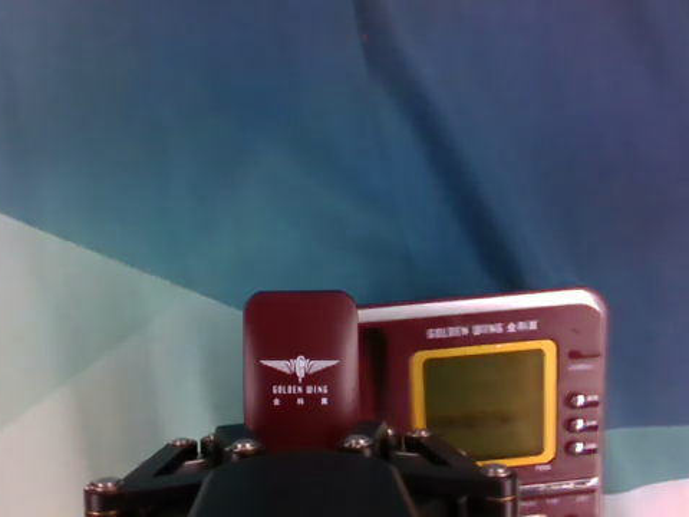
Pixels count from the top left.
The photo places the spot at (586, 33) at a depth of 41.0 centimeters.
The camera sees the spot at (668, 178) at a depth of 41.3 centimeters.
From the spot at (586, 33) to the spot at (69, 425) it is 38.9 centimeters.
